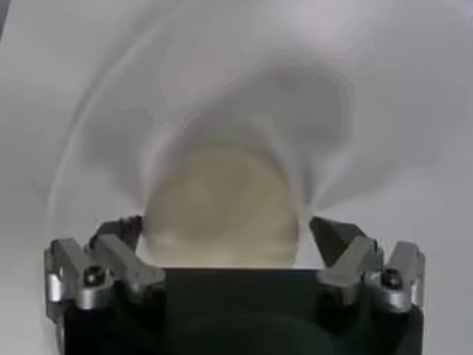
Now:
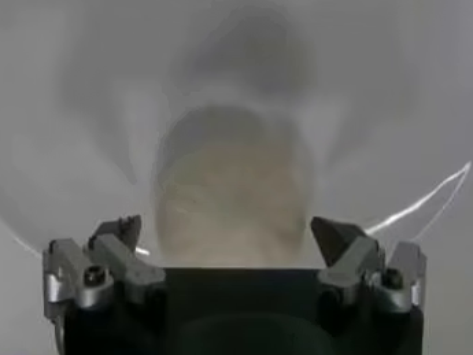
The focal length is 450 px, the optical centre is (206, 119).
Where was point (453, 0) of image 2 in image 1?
out of view
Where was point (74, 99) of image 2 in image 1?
hidden
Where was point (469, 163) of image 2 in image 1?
out of view
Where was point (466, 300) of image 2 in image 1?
out of view
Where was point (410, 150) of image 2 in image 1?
out of view
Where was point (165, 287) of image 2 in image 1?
on the gripper
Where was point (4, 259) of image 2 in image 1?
out of view
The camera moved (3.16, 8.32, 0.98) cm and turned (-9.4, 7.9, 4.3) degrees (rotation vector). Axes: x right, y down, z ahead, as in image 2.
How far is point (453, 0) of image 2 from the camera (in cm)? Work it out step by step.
Same point in image 1: out of view, so can't triangulate
Depth by eye ≈ 25.9 cm
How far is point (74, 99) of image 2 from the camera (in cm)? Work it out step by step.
Same point in image 1: hidden, so can't triangulate
Depth by eye ≈ 24.7 cm
